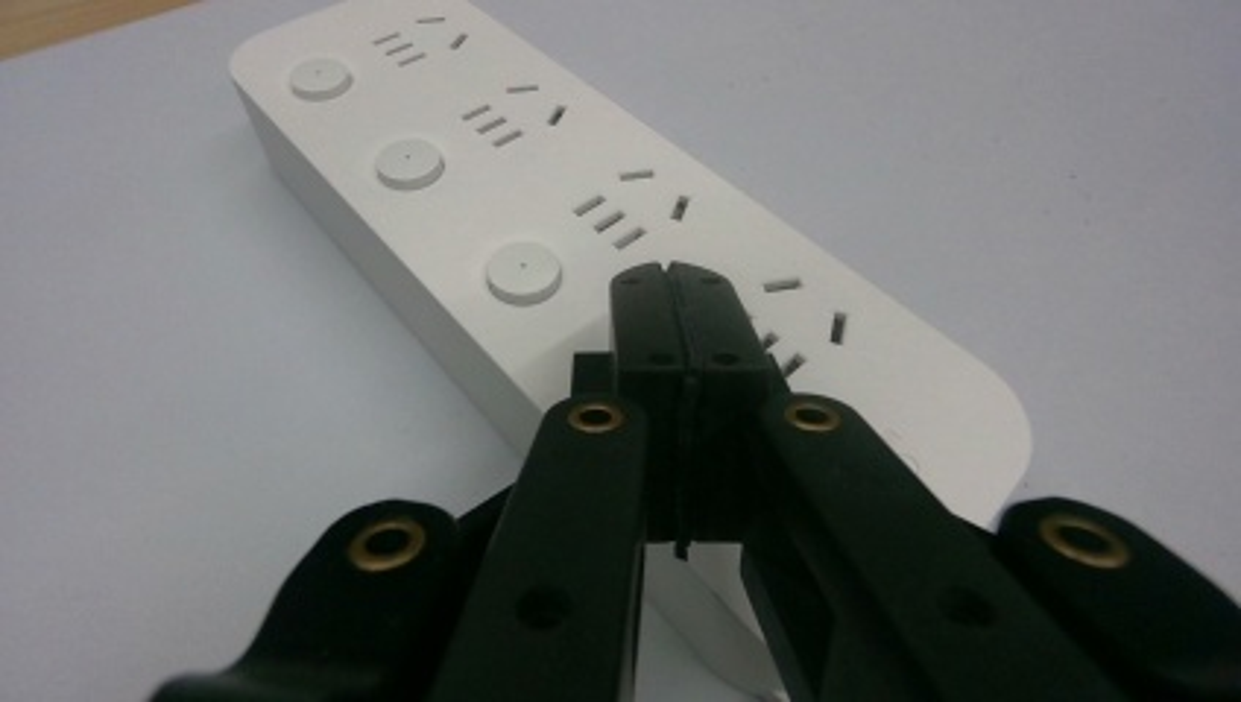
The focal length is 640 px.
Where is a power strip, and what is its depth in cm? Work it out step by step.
Location: (493, 188)
Endpoints: (507, 438), (698, 164)
Apparent size = √((698 - 507)² + (438 - 164)²) = 334 px
Actual size ≈ 7.5 cm
Depth = focal length × actual size / apparent size = 640 × 7.5 / 334 = 14.4 cm
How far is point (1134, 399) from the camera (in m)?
0.15
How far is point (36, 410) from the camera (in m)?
0.14
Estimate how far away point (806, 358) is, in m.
0.12
